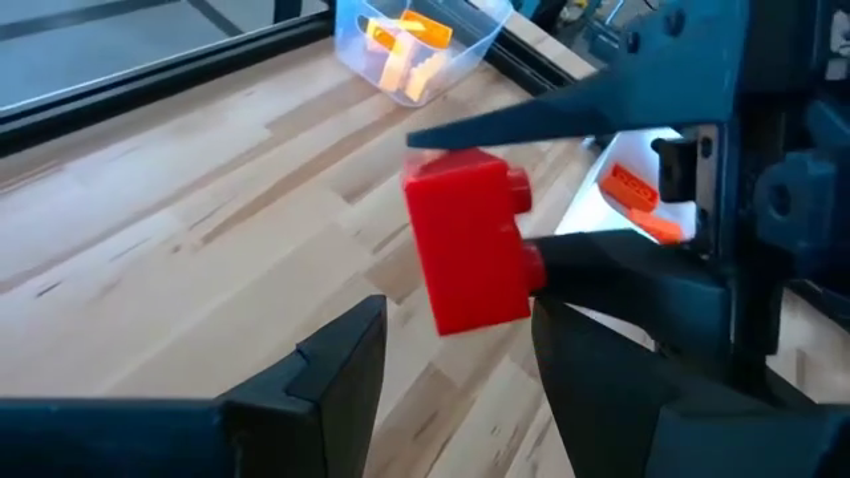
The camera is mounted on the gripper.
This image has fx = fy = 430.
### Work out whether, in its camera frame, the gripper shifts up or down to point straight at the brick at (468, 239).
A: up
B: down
A

